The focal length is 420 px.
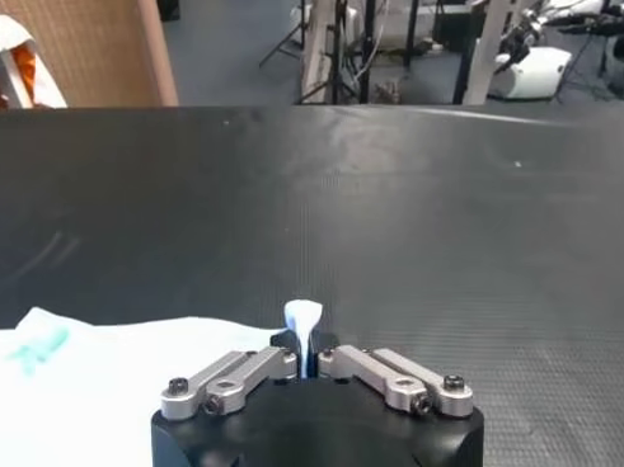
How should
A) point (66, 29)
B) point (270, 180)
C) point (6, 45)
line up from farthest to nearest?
point (66, 29) > point (6, 45) > point (270, 180)

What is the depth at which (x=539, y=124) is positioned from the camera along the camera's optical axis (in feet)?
1.434

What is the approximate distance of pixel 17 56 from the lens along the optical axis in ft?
3.251

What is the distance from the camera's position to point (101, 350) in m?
0.219

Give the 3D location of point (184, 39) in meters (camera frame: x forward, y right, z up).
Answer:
(3.709, -1.150, 1.747)

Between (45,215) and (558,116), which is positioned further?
(558,116)

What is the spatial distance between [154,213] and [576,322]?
292 millimetres

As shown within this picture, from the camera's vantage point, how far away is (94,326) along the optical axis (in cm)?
23.8

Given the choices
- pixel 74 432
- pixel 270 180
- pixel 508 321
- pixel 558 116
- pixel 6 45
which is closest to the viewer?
pixel 74 432

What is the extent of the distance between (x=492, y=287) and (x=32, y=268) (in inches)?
12.01

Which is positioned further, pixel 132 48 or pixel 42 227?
pixel 132 48

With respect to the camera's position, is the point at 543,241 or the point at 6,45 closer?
the point at 543,241

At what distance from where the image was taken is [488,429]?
0.196 metres

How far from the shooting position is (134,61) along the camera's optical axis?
1.721 metres

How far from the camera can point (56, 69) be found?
156.4 cm

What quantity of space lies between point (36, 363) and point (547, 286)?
300 mm

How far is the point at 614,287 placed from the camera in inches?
10.50

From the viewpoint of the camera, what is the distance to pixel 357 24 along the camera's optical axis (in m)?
2.192

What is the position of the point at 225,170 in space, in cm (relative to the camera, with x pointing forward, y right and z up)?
(37.3, -7.8, 5.7)

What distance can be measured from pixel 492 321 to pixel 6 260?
1.059ft

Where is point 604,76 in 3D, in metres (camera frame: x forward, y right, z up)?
(2.799, 1.854, 0.998)

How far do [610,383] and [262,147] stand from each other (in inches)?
12.37

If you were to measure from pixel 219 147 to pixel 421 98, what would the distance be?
2.426 m
